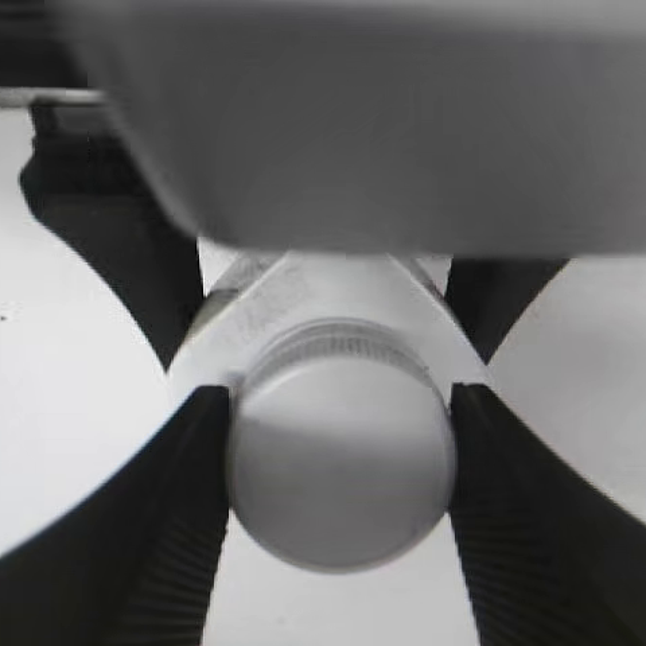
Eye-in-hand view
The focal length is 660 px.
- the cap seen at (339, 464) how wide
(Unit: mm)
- Around 36 mm.
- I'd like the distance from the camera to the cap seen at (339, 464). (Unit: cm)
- Around 10.7 cm.
